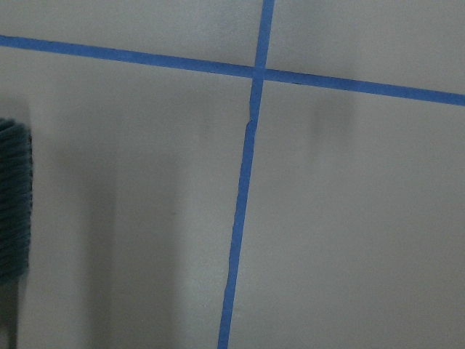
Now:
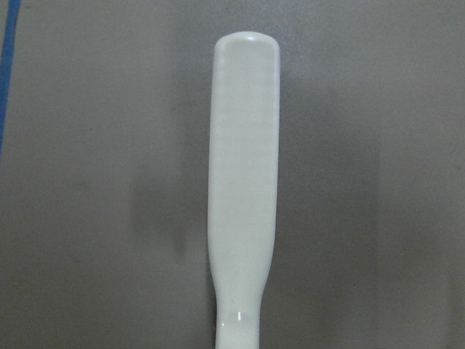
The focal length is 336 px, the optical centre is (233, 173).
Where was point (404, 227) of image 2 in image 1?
[133, 253]
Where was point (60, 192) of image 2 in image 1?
out of view
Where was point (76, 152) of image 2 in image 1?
out of view
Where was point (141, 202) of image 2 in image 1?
out of view
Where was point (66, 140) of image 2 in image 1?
out of view
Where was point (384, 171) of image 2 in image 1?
[119, 210]
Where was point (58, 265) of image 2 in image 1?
out of view
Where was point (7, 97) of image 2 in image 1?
out of view
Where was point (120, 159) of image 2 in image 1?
out of view
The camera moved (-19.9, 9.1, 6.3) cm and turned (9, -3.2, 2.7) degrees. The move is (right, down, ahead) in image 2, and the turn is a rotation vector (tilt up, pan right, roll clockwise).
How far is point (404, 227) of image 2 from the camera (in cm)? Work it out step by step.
Match in image 1: (133, 253)
Lens distortion: small
Corrected for the turn = (133, 253) rotated by (-9, 3.2, -2.7) degrees = (154, 314)
Shift in x = 154 - 404 = -250 px
Pixels from centre = 154 - 233 = -79 px
Depth = (focal length * move right - pixels from centre * move ahead) / shift = (336 * (-19.9) - (-79) * 6.3) / (-250) = (-6686.4 - (-497.7)) / (-250) = -6188.7 / (-250) = 24.8 cm
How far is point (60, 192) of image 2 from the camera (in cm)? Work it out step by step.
Match in image 1: out of view, so can't triangulate
Depth: about 25.8 cm
